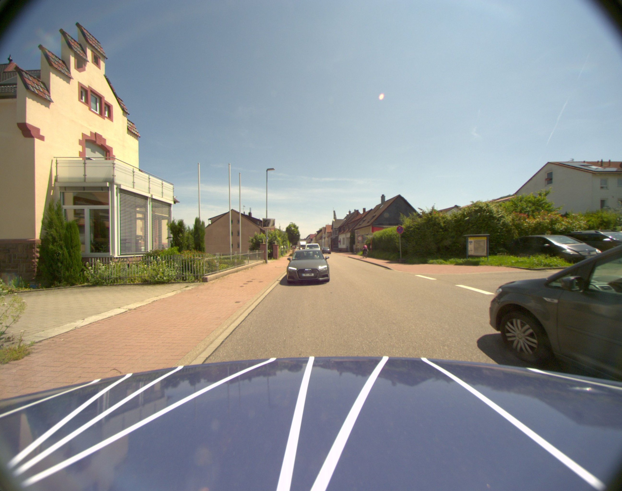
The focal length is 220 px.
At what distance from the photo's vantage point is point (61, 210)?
9.41m

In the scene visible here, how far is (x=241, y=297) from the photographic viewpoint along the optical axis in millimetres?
7162

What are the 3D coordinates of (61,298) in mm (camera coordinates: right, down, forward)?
(-8458, 1713, 7380)

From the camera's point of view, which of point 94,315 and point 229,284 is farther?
point 229,284

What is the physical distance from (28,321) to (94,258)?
621 centimetres

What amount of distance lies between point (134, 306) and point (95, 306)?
3.88 ft

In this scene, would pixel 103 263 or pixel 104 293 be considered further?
pixel 103 263

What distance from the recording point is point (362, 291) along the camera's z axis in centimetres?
760

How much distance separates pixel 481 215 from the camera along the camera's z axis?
575 inches

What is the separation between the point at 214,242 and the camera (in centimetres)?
5082

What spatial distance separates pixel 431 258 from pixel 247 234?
4243cm

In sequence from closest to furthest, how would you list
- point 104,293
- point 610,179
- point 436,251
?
1. point 104,293
2. point 436,251
3. point 610,179

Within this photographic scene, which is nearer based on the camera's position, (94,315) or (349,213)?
(94,315)

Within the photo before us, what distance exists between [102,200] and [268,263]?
11.6 m

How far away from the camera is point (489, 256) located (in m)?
12.9

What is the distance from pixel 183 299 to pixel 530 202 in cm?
2818

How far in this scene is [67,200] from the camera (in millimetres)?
10551

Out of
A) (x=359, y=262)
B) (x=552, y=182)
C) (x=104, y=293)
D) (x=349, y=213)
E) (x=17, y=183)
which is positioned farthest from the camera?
(x=349, y=213)

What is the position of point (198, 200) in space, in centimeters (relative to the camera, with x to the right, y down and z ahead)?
(-747, -308, 1428)

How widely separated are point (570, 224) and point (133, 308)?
23.8 meters

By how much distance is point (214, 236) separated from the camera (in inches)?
2000

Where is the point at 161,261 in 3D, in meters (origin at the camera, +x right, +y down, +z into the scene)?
(-6.28, 0.55, 9.12)

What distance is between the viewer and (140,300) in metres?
6.74
